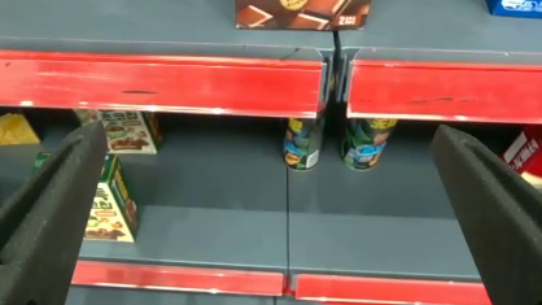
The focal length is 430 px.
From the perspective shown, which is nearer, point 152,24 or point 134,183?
point 152,24

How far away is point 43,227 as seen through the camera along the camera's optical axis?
0.261ft

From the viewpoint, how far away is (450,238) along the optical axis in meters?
0.600

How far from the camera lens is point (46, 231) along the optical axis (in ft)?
0.263

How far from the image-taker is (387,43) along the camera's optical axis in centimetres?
30.1

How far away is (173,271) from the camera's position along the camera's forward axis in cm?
56.1

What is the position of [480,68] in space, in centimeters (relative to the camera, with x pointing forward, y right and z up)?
(30.0, 14.3, 5.8)

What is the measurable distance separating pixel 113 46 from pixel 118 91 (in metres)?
0.037

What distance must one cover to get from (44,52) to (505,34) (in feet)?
1.081

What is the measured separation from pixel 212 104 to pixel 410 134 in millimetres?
468

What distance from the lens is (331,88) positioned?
12.58 inches

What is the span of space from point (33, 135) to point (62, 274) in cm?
70.8

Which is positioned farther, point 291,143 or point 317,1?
point 291,143

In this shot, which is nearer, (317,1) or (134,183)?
(317,1)

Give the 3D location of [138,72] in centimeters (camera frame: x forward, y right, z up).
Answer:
(30.4, -9.8, 5.9)

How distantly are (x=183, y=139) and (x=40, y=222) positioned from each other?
612mm

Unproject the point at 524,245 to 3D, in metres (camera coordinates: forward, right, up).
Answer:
(0.087, 0.050, -0.018)

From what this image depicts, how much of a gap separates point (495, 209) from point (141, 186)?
591 millimetres

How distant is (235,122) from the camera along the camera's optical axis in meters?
0.706

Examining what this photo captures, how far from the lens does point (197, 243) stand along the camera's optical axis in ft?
1.893

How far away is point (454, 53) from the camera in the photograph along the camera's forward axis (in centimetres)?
29.9
